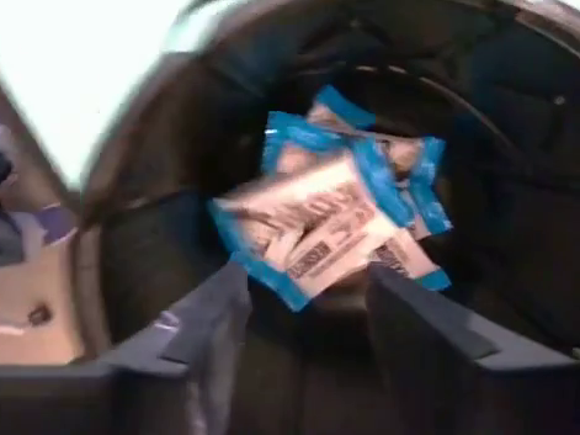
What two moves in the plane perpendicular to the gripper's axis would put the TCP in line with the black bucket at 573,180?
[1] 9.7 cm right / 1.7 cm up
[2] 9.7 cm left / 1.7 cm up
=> 1
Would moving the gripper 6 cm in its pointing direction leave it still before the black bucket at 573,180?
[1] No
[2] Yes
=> 1
